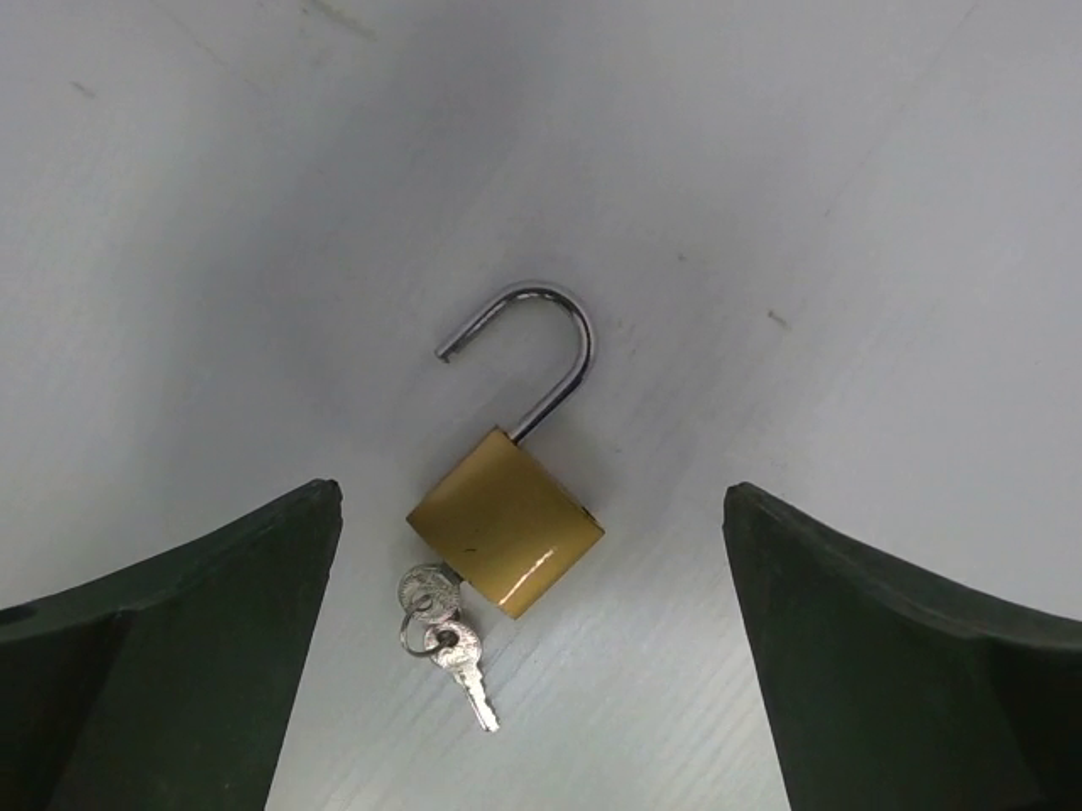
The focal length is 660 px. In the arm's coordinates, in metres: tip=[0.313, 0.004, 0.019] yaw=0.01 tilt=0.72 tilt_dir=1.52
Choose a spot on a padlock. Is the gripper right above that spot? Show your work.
Padlock: at (504, 524)
Where the gripper would land: (528, 497)
Gap right in the picture: about -0.006 m
Gap up in the picture: about -0.006 m
Picture right, in the arm's axes = (cos(yaw), sin(yaw)) = (cos(0.01), sin(0.01)) = (1.000, 0.010)
Picture up, in the arm's axes = (-sin(yaw), cos(yaw)) = (-0.010, 1.000)
Move = gap right * picture right + gap up * picture up = -0.006 * (1.000, 0.010) + (-0.006) * (-0.010, 1.000) = (-0.006, -0.006) m
Goal = tip + move = (0.313, 0.004) + (-0.006, -0.006) = (0.307, -0.002) m
Length of the move = sqrt((-0.006)^2 + (-0.006)^2) = 0.008 m
Lined up (within 0.02 m)? 0.008 < 0.02, so yes
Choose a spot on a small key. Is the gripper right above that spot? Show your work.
Small key: at (460, 658)
Where the gripper would land: (528, 497)
Gap right in the picture: about -0.017 m
Gap up in the picture: about -0.046 m
Picture right, in the arm's axes = (cos(yaw), sin(yaw)) = (cos(0.01), sin(0.01)) = (1.000, 0.010)
Picture up, in the arm's axes = (-sin(yaw), cos(yaw)) = (-0.010, 1.000)
Move = gap right * picture right + gap up * picture up = -0.017 * (1.000, 0.010) + (-0.046) * (-0.010, 1.000) = (-0.017, -0.046) m
Goal = tip + move = (0.313, 0.004) + (-0.017, -0.046) = (0.296, -0.042) m
Length of the move = sqrt((-0.017)^2 + (-0.046)^2) = 0.049 m
Lined up (within 0.02 m)? 0.049 >= 0.02, so no
